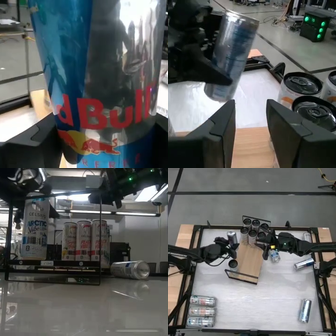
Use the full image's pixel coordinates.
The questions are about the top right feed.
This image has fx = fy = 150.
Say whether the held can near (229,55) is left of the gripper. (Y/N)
Y.

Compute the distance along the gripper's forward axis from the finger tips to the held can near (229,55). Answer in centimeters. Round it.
11 cm.

